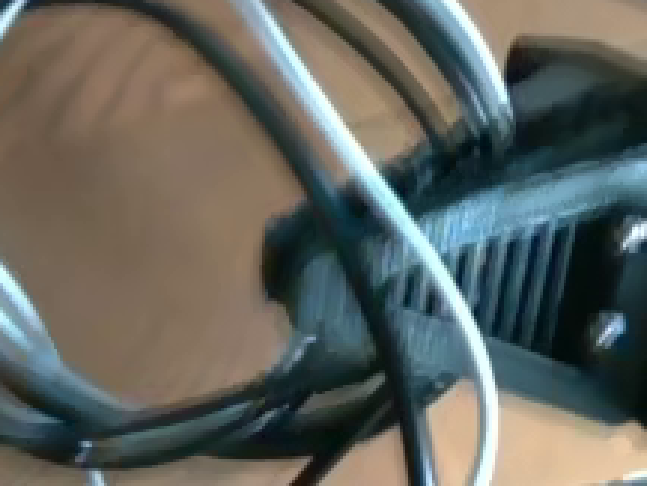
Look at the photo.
Question: Along the viewing direction, how far away is point column 105, row 108? (Unit: cm) Round it. Just the number.
Answer: 60

Question: How much further from the camera does point column 234, row 156 appear to be than point column 22, row 222? (Unit: cm) Round it. Just the number.
Answer: 24

Question: What depth would a depth sensor at the camera report for point column 585, row 114? (Unit: cm) Round it. Just the number.
Answer: 18

Question: If you measured from the camera, would point column 481, row 120 or point column 603, row 10 be closer?
Answer: point column 481, row 120

Question: distance camera point column 34, row 201
(Unit: cm) Round it. Just the number.
Answer: 52

